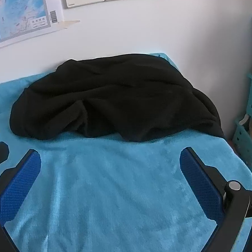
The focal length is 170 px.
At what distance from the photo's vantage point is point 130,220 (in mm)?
155

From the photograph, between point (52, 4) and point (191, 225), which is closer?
point (191, 225)

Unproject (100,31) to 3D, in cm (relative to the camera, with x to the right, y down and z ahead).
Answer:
(-4.4, -17.1, 28.0)

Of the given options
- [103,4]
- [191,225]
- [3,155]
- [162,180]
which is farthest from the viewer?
[103,4]

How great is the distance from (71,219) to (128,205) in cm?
6.1

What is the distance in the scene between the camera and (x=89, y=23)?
0.882 feet

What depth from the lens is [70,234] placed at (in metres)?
0.143

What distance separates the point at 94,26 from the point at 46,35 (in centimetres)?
9.1

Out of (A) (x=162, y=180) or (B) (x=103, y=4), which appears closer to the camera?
(A) (x=162, y=180)

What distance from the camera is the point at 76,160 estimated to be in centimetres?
21.2

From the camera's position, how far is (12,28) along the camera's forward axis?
0.242 m

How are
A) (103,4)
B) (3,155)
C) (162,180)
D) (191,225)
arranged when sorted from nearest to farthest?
(3,155) < (191,225) < (162,180) < (103,4)

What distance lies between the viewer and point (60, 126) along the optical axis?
8.89 inches

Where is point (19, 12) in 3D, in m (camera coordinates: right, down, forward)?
(-0.196, -0.206, 0.228)

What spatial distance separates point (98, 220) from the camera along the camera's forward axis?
157 millimetres

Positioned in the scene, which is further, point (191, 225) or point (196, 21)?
point (196, 21)

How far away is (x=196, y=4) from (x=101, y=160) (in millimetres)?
358

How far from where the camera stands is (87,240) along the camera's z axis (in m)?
0.139

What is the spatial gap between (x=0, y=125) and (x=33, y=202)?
18.1cm

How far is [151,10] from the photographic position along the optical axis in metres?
0.277

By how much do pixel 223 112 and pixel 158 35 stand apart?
12.68 inches

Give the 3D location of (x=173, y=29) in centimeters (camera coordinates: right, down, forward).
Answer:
(10.0, -19.2, 30.6)

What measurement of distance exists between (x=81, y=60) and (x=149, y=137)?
7.20 inches
